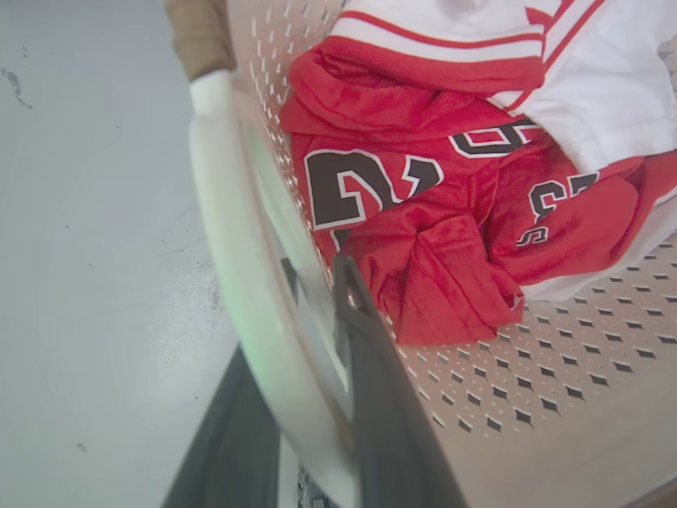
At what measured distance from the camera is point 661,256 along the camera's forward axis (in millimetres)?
217

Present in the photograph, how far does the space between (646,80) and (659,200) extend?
2.84 inches

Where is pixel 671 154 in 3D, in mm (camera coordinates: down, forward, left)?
(-61, 208, -206)

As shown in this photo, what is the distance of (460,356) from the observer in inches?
8.24

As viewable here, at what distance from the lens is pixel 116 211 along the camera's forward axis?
33.8cm

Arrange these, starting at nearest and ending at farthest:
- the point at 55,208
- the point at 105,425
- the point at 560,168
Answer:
the point at 560,168
the point at 55,208
the point at 105,425

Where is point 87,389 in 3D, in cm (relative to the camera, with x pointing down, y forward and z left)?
(15.6, 38.0, 28.8)

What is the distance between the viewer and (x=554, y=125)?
0.191 m

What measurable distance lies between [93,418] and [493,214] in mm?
478

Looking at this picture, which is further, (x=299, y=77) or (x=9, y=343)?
(x=9, y=343)

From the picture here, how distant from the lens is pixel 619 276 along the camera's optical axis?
0.722 feet

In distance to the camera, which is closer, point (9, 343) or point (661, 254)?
point (661, 254)

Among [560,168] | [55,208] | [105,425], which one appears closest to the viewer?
[560,168]

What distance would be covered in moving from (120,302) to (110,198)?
11.2 centimetres

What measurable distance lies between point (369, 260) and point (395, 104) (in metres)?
0.087

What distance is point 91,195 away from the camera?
1.079 ft

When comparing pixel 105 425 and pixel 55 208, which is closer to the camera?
pixel 55 208

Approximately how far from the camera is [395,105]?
0.178 m

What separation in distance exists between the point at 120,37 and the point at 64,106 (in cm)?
8.4

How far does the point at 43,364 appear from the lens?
0.363m

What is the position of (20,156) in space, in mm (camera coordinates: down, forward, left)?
(-94, 306, 307)

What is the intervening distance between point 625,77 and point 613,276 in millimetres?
121

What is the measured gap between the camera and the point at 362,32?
16.4 centimetres
